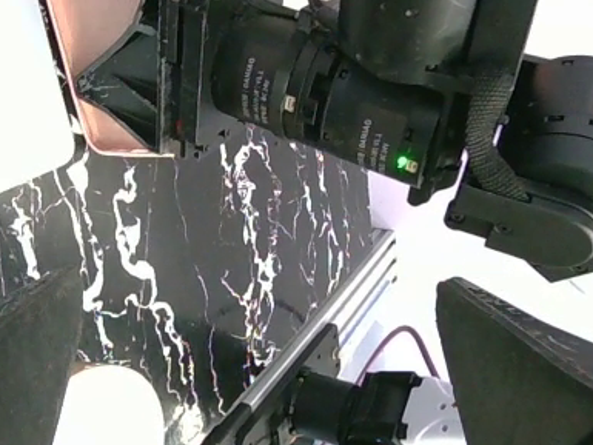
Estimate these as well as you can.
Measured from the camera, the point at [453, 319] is 140 millimetres away.
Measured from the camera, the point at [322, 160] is 637 millimetres away.
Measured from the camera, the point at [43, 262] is 337 millimetres away.
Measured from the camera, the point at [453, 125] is 245 millimetres away.
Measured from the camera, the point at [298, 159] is 588 millimetres away.
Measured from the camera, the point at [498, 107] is 220 millimetres away.
